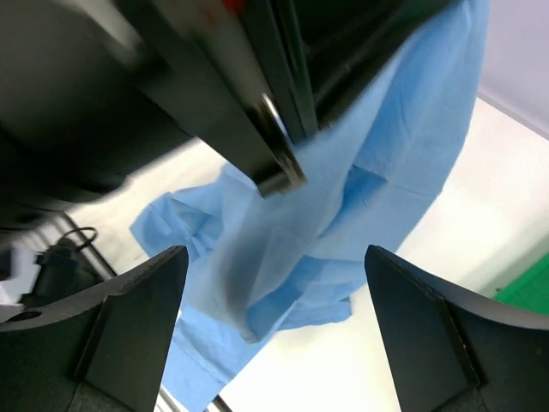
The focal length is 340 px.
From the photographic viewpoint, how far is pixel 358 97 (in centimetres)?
12.0

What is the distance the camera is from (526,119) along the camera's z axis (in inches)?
24.74

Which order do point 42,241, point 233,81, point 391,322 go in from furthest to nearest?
point 42,241, point 391,322, point 233,81

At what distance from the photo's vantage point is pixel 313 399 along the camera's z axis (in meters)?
0.473

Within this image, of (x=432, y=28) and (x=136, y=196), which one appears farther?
(x=136, y=196)

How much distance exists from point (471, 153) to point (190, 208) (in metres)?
0.507

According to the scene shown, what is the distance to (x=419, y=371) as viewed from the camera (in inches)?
3.69

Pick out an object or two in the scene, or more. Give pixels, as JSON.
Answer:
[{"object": "shirt", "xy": [387, 171]}]

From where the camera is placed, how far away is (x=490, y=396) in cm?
6.5

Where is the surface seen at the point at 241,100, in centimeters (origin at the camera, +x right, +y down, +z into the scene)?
(-0.7, -2.2, 6.7)

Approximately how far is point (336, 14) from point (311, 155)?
5.3 cm

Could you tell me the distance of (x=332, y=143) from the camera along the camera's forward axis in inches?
5.21

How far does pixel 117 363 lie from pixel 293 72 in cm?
8.4

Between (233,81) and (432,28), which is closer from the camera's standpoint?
(233,81)

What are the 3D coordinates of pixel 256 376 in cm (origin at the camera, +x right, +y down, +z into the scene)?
(-3.2, 24.2, 48.6)

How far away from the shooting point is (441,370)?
0.265ft

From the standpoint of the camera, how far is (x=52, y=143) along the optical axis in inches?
2.78

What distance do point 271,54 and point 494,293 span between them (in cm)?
58.4
